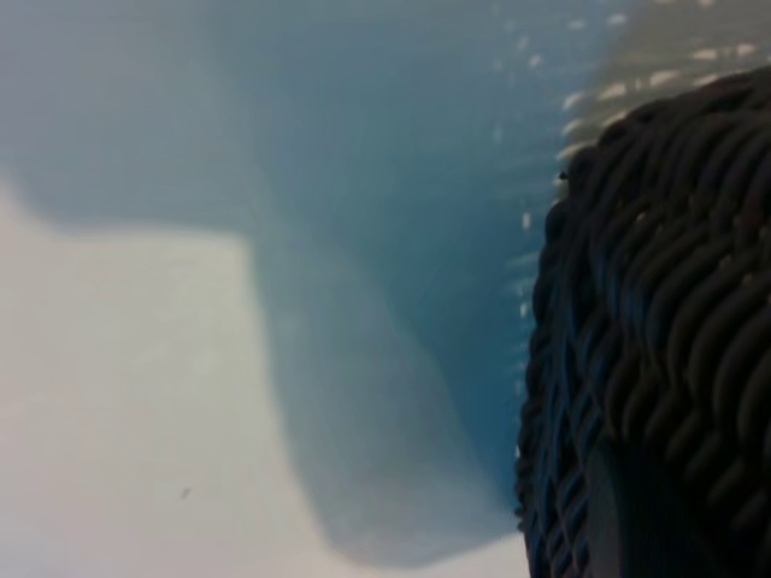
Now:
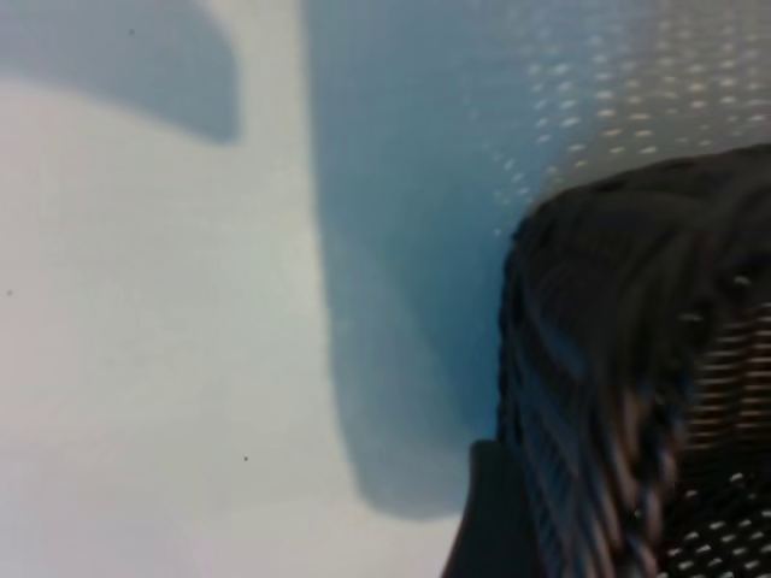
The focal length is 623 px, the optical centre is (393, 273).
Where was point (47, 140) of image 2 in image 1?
out of view
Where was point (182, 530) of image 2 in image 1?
out of view
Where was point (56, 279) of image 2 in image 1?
out of view
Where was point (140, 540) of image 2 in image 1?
out of view
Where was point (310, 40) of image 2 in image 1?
out of view
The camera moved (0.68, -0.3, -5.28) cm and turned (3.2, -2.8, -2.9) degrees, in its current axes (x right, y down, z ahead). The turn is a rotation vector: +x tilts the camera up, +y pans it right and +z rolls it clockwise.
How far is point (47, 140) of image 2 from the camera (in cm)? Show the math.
Same point in image 1: out of view, so can't triangulate
Depth ~ 14.0 cm
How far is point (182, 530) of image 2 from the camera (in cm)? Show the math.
Same point in image 1: out of view, so can't triangulate
Depth ~ 20.0 cm
